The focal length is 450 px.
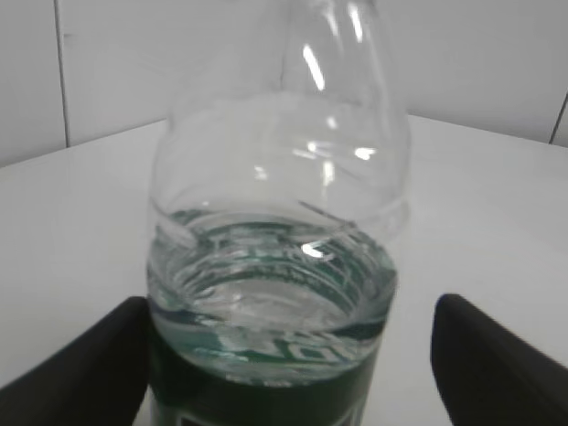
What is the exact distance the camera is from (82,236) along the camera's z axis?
0.28 m

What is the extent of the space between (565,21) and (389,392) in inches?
19.58

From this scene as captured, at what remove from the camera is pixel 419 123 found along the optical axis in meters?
0.53

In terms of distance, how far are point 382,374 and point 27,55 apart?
1.076 feet

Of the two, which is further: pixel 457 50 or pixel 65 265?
pixel 457 50

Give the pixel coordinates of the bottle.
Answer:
[275, 293]

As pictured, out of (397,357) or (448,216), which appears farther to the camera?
(448,216)

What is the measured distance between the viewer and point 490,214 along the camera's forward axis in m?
0.35

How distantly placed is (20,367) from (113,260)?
0.08m

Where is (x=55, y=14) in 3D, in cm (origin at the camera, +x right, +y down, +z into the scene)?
(-17.7, -15.5, 34.7)

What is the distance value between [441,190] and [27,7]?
346 mm

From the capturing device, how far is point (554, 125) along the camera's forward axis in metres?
0.55

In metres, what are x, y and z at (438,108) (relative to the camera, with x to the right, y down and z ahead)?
(0.210, -0.143, 0.610)

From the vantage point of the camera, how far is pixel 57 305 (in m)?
0.23

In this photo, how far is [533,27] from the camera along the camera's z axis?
516mm

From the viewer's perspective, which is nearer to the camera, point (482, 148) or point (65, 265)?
point (65, 265)

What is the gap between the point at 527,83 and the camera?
542 mm

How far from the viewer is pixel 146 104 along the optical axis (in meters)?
0.46
